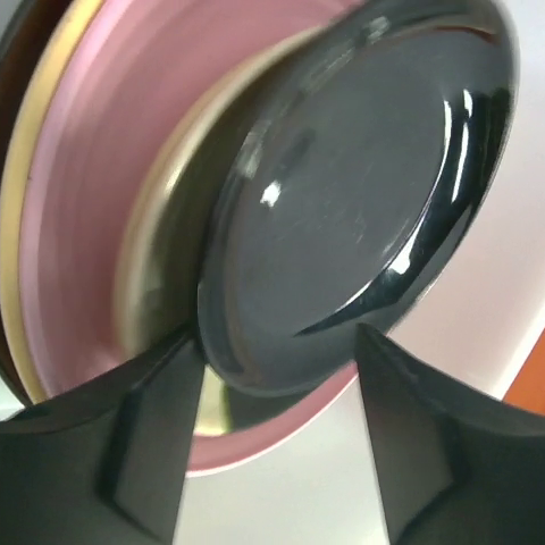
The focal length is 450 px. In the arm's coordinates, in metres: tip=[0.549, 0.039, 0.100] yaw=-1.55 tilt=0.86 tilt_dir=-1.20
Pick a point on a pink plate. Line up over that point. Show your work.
Pink plate: at (149, 56)
Spot straight below the gripper: (274, 327)
Error right in the image ~ -0.021 m
Error up in the image ~ 0.084 m
Image right, in the arm's axes = (cos(yaw), sin(yaw)) = (cos(-1.55), sin(-1.55)) = (0.021, -1.000)
Image up, in the arm's axes = (-sin(yaw), cos(yaw)) = (1.000, 0.021)
Move = error right * image right + error up * image up = -0.021 * (0.021, -1.000) + 0.084 * (1.000, 0.021) = (0.084, 0.023) m
Target = tip + move = (0.549, 0.039) + (0.084, 0.023) = (0.633, 0.062) m
Distance to move = sqrt(0.084**2 + 0.023**2) = 0.087 m
Lined up to begin with (within 0.02 m)? 0.087 >= 0.02, so no
